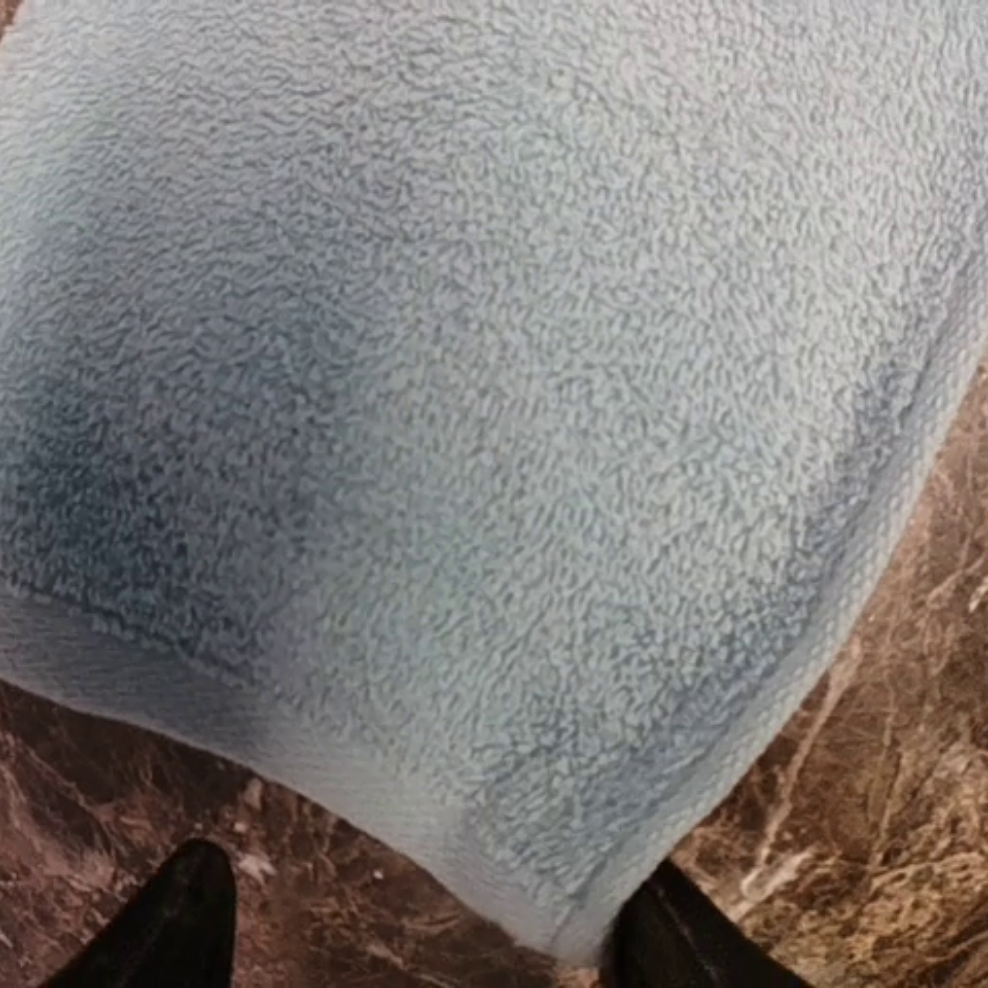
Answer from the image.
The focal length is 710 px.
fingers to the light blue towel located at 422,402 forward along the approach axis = 2.6 centimetres
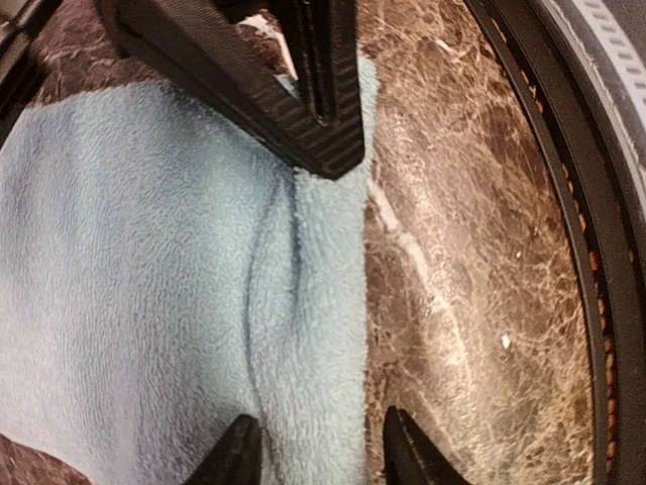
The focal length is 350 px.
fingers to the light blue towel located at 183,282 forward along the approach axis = 3.6 centimetres
